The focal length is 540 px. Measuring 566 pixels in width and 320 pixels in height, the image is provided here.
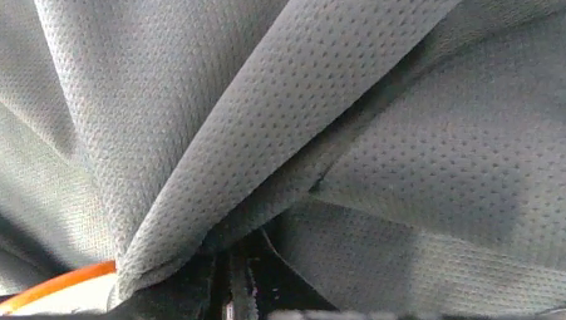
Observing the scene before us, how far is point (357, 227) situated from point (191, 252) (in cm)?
4.8

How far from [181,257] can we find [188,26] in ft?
0.150

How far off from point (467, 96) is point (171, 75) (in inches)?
2.19

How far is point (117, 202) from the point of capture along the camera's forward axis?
0.105m

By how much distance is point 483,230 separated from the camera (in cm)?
10.3

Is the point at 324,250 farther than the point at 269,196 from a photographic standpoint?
Yes

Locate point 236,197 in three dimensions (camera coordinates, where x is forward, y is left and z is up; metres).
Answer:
(0.094, 0.008, -0.007)

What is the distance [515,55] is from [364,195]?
1.46 inches

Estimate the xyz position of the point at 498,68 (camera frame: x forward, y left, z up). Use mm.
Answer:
(101, -39, 17)

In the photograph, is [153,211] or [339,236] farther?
[339,236]

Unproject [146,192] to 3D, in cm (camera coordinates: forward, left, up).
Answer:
(10.3, 2.7, -0.6)

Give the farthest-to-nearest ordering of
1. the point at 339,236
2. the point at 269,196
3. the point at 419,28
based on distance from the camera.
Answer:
the point at 339,236
the point at 269,196
the point at 419,28

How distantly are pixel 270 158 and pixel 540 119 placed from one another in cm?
4.7

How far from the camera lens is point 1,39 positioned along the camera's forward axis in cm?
15.6

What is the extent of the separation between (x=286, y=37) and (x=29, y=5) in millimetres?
106

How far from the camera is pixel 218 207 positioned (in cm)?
9.4

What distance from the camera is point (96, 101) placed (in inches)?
4.17

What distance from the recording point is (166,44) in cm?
10.7

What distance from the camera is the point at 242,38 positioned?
10.7 cm

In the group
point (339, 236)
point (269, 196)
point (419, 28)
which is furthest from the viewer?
point (339, 236)

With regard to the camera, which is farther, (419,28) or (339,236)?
(339,236)

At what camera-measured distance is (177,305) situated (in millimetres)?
81

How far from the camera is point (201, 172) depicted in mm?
91
